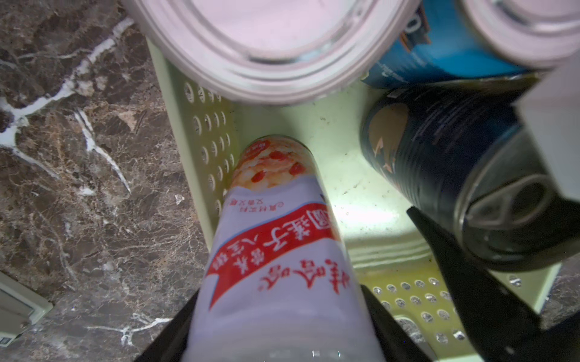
So how far away from us is point <473, 154> in this picture? I need it in centimetres.
Around 8.0 centimetres.
So how far away from us is point <337, 156> in this picture? I need it in centimetres.
Around 18.1 centimetres.
So how far away from us is point <122, 274> in this picture? I need it in centimetres.
Around 21.7 centimetres.
